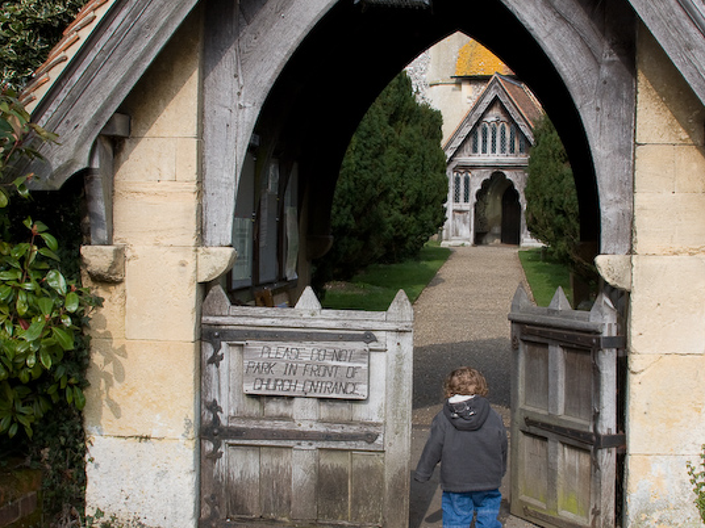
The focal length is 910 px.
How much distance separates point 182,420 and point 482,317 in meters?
13.0

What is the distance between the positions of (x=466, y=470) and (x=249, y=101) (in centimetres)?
267

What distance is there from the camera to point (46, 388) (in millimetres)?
5583

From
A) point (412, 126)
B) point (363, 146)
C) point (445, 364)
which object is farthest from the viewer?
point (412, 126)

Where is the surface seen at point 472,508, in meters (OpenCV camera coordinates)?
(0.77, 1.56, 5.70)

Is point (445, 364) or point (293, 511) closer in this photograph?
point (293, 511)

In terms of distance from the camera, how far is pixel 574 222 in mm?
20156

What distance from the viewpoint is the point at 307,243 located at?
9.29 m

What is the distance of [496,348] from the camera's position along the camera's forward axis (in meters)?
14.3

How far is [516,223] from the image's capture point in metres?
40.9

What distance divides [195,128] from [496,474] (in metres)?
2.84

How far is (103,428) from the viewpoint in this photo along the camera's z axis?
5.78m

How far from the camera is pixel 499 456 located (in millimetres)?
5621

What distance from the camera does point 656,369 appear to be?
5.27 meters

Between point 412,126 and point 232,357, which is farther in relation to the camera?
point 412,126

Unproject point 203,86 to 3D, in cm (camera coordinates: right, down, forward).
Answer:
(-92, -110, 572)

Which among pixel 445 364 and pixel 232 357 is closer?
pixel 232 357

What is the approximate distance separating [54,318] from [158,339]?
2.31 ft

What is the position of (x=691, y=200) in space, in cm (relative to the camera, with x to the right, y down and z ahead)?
(200, -38, 524)

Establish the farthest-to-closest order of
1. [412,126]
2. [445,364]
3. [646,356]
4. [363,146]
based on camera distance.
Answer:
[412,126]
[363,146]
[445,364]
[646,356]

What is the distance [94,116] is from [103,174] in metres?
0.39

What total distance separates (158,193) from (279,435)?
168 centimetres

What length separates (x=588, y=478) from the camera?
5607 millimetres
